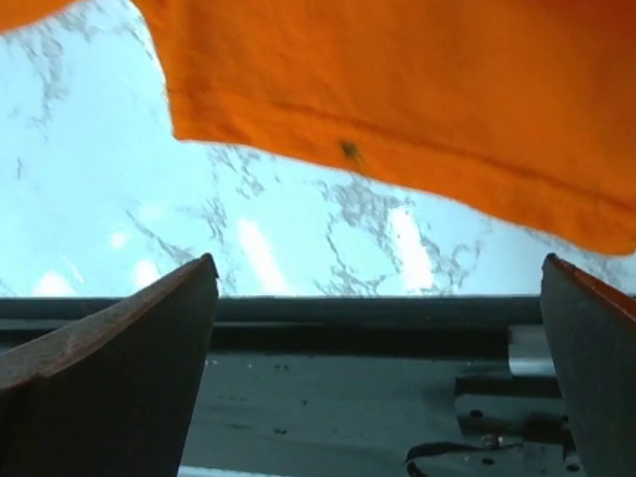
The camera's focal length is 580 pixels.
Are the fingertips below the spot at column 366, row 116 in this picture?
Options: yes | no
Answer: yes
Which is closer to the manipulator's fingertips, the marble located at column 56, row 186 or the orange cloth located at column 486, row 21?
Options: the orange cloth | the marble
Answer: the orange cloth
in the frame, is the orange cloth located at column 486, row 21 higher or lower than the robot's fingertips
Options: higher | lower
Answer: higher
